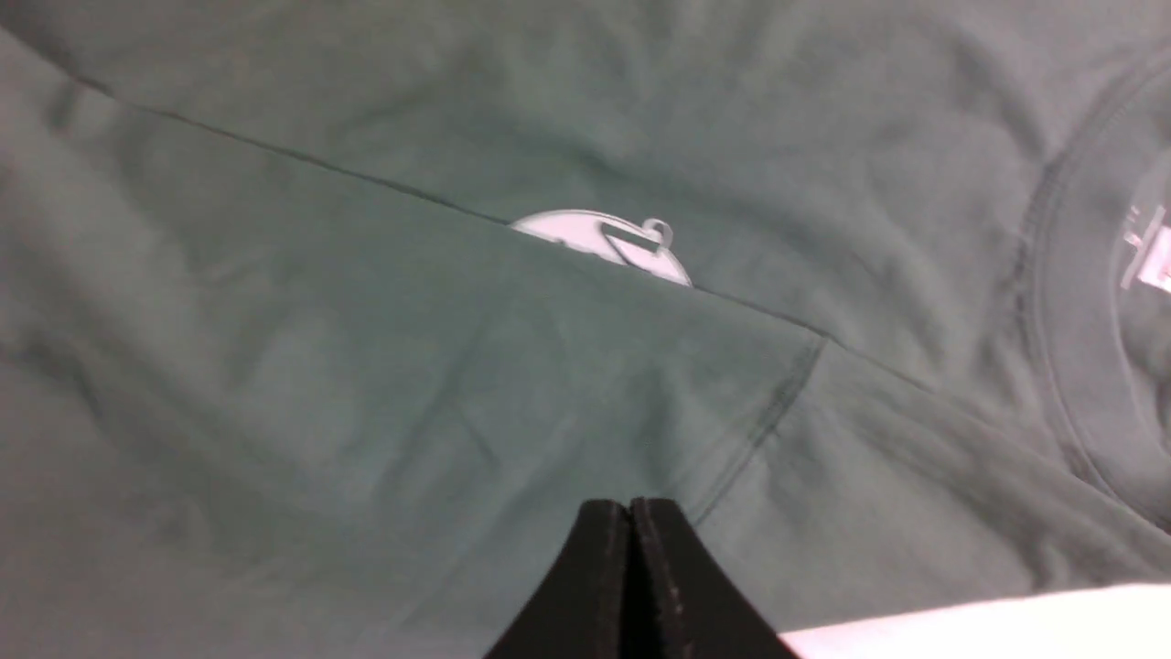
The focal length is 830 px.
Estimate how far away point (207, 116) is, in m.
0.26
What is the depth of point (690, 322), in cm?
25.9
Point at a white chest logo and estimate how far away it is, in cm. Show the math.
Position in the image: (604, 242)
Edges: (601, 257), (614, 216)
Apparent span = √((614 − 601)² + (257 − 216)²) = 43 px
True span ≈ 1.4 cm
Depth = focal length × true span / apparent span = 830 × 1.4 / 43 = 27.0 cm
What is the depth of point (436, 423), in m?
0.25
